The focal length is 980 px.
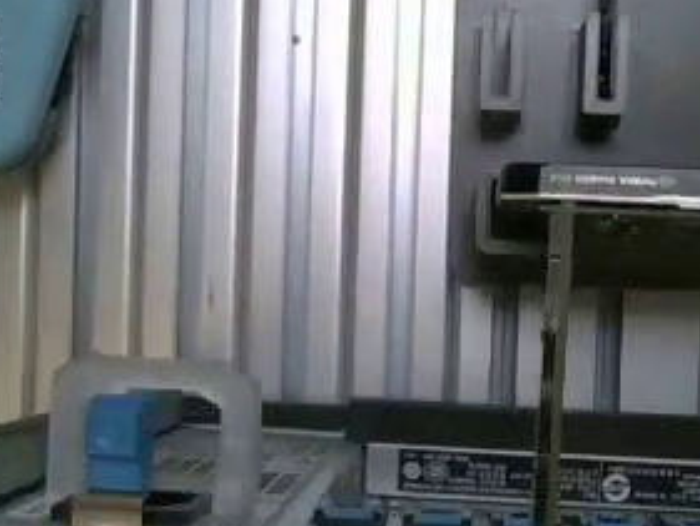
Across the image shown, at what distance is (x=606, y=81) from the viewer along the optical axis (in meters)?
0.341

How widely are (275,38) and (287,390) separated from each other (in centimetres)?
13.2

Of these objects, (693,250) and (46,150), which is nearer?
(693,250)

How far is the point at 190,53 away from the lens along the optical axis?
0.384 metres

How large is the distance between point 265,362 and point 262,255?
40mm

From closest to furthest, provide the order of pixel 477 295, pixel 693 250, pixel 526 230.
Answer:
pixel 526 230 < pixel 693 250 < pixel 477 295

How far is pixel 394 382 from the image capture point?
1.211 feet

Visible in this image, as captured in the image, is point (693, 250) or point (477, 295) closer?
point (693, 250)

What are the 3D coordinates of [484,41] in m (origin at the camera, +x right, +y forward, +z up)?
(0.048, 0.352, 0.078)

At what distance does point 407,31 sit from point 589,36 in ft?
0.231

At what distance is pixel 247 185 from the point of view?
0.378m

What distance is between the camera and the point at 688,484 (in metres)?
0.338

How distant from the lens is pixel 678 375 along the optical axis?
36.0 cm

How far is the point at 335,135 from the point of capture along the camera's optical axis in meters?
0.376

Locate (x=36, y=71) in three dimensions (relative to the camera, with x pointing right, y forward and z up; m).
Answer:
(-0.106, 0.355, 0.065)

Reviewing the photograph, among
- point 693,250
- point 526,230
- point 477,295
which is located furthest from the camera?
point 477,295

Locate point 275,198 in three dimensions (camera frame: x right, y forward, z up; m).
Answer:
(-0.027, 0.377, 0.024)

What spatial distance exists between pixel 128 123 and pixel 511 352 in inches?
6.61

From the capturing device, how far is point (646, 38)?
356 millimetres

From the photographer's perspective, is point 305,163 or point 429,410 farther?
point 305,163

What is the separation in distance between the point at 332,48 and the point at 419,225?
0.074m

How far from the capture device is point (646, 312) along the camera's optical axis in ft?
1.188

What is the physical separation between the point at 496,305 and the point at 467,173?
50mm
